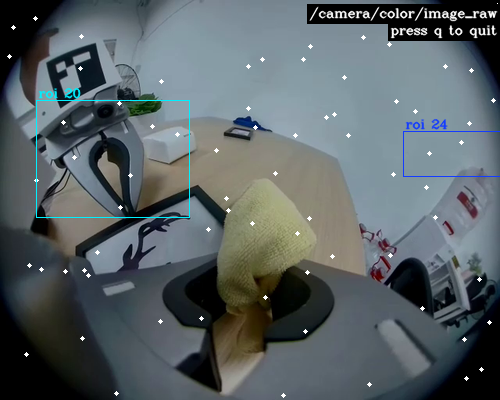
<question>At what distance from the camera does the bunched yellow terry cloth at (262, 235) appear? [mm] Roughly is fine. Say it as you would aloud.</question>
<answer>seventy millimetres</answer>
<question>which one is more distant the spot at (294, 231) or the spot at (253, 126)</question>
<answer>the spot at (253, 126)</answer>
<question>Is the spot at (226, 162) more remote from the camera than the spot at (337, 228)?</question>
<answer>yes</answer>
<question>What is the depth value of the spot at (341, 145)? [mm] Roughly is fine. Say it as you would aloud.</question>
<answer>five hundred forty-two millimetres</answer>
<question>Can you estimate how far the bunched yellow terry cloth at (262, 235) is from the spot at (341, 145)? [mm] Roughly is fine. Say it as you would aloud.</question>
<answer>seven hundred sixty-six millimetres</answer>
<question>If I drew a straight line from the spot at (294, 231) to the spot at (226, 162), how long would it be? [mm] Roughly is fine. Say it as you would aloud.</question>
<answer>two hundred forty-four millimetres</answer>
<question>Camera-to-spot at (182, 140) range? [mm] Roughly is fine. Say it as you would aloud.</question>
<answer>two hundred thirty-seven millimetres</answer>
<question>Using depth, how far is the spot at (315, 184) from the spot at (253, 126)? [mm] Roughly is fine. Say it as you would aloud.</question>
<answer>six hundred eighteen millimetres</answer>
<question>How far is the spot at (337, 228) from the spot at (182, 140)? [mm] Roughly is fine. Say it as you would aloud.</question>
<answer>three hundred sixty-five millimetres</answer>
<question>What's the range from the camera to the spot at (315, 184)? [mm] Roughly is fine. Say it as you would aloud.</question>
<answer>two hundred seventy-four millimetres</answer>
